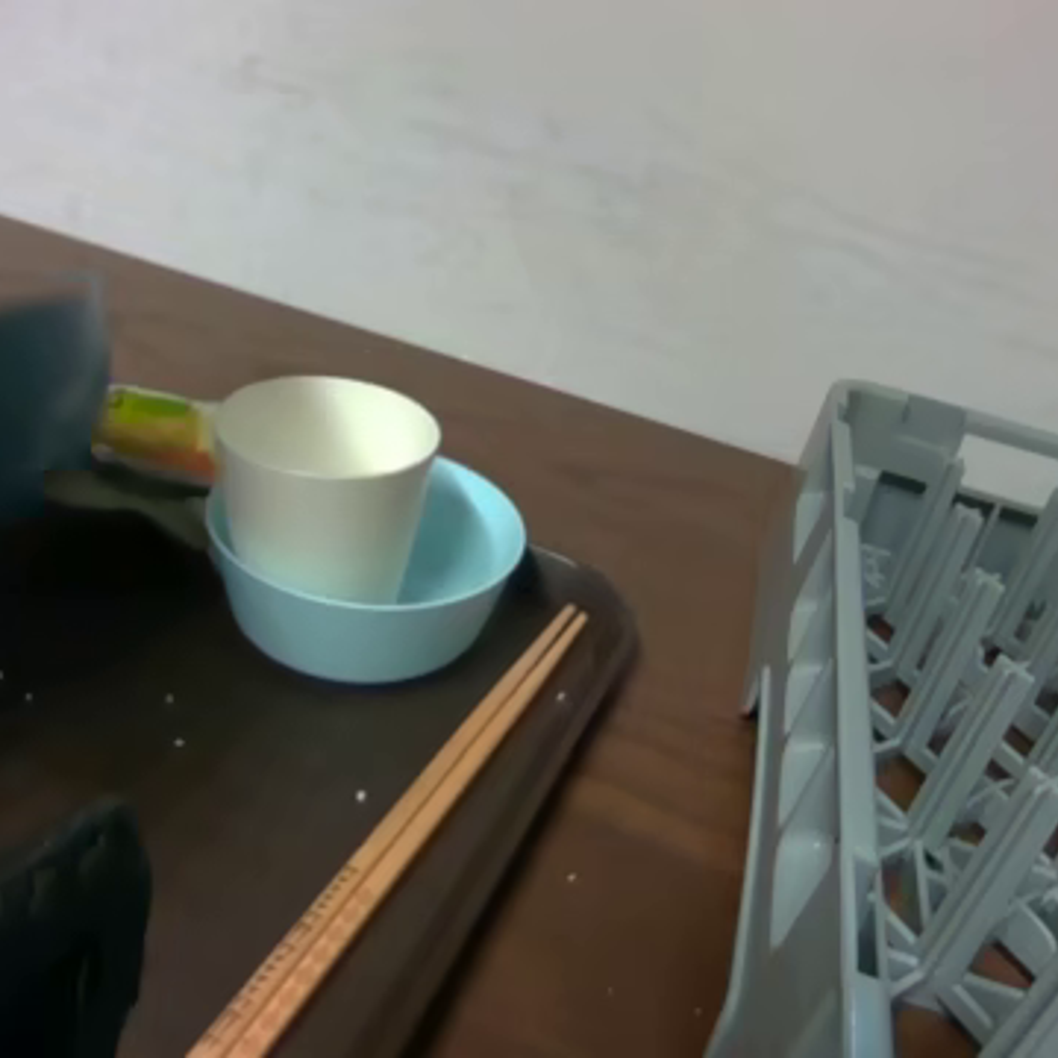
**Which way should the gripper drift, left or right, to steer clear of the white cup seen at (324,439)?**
right

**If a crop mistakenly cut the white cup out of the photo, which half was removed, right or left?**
left

